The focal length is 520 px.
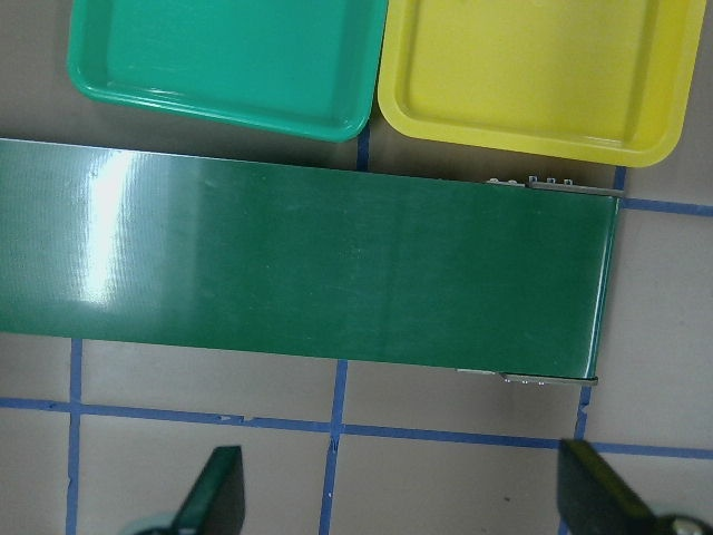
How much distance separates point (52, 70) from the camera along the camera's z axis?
447 millimetres

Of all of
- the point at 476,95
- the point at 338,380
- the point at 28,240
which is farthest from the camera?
the point at 338,380

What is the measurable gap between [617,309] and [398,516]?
0.968 feet

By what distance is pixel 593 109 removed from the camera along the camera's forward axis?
0.46 metres

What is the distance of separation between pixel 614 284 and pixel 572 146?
142 millimetres

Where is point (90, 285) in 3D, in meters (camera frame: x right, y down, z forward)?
(-0.211, 0.014, 0.408)

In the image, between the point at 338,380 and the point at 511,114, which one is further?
the point at 338,380

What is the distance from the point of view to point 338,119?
0.45 m

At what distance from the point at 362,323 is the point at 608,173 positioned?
26.8 centimetres

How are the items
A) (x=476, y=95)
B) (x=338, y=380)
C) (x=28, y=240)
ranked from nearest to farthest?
(x=28, y=240) < (x=476, y=95) < (x=338, y=380)

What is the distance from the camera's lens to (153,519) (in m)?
0.51

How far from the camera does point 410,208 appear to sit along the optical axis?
404 mm

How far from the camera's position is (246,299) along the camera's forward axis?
1.351 ft

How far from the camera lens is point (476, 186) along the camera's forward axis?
403mm

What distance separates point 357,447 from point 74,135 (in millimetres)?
386

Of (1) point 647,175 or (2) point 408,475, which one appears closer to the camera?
(1) point 647,175

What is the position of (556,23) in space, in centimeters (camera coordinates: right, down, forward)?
(17.3, -21.3, 45.3)

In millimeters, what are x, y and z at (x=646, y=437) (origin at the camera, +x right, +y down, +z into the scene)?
(286, 169, 514)

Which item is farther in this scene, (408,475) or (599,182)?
(408,475)

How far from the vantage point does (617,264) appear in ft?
1.60

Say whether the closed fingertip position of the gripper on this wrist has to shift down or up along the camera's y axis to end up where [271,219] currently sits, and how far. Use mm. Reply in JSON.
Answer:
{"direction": "up", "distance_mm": 96}

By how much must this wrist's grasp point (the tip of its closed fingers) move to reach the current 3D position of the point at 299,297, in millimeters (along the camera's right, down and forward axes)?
(-59, -34, 252)

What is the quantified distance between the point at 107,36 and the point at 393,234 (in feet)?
0.97

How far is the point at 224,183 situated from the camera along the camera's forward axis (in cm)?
39.9

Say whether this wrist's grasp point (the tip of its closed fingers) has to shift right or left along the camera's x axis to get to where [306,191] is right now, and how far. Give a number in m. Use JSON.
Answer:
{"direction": "left", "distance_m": 0.052}

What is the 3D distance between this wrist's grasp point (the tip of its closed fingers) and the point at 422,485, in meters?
0.39

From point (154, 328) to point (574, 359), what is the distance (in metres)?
0.34
